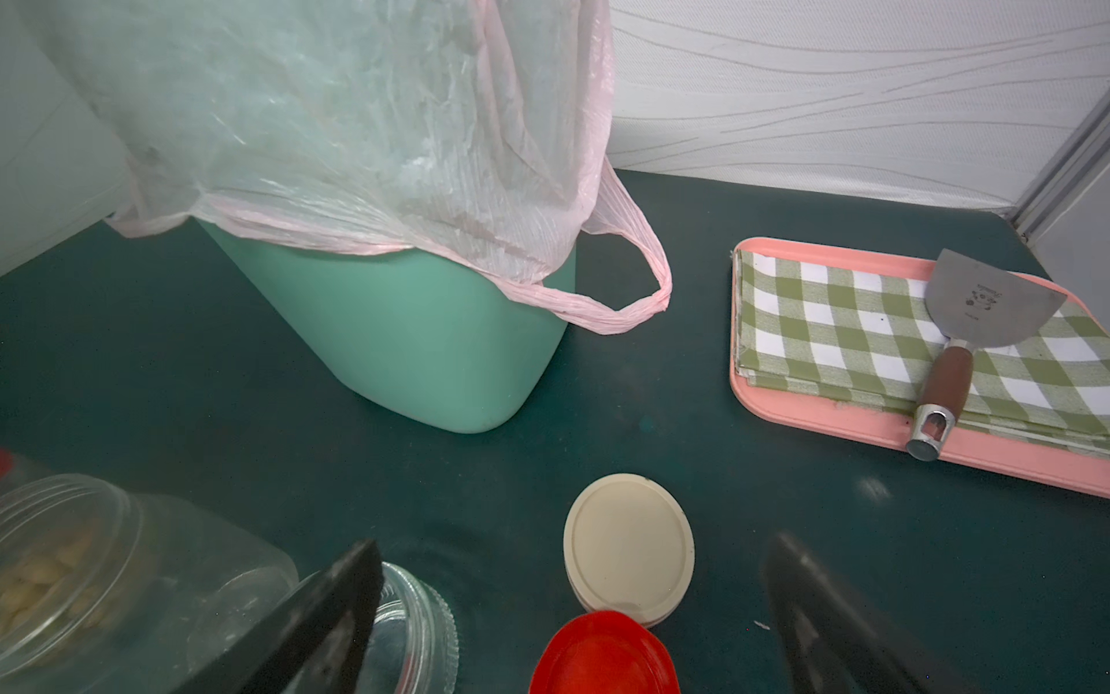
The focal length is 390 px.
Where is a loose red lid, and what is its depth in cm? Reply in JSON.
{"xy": [603, 656], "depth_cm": 20.4}
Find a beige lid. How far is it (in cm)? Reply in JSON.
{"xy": [629, 547], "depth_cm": 24.0}
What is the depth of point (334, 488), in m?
0.285
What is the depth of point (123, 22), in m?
0.113
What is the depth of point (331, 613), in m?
0.077
